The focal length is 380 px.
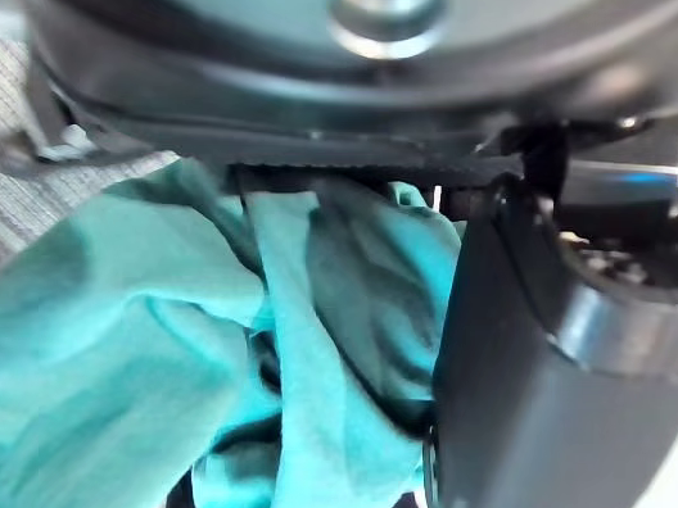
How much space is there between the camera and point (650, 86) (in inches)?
1.68

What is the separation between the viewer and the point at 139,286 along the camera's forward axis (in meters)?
0.077

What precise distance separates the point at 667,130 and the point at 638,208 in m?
0.011

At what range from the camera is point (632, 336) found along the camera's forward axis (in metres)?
0.041

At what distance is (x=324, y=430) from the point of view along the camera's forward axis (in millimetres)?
79

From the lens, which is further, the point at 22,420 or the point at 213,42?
the point at 22,420

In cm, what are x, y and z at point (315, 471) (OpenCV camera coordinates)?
(-0.5, 4.5, 8.0)

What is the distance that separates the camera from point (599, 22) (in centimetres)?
3.9

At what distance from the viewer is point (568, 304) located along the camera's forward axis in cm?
4.3

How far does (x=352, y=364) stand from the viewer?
8.3 centimetres

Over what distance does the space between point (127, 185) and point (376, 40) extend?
0.068 m

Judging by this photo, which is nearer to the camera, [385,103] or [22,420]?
[385,103]

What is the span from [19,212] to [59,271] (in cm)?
62.3

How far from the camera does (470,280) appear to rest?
0.063 meters

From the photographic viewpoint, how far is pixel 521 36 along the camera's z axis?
0.138 feet

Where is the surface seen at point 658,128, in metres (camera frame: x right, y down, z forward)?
(0.042, -0.016, 0.046)

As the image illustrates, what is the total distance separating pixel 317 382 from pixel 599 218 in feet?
0.191

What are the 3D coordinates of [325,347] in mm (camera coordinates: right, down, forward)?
(-3, 19, 79)

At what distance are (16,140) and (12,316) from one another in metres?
0.617

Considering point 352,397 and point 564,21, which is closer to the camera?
point 564,21
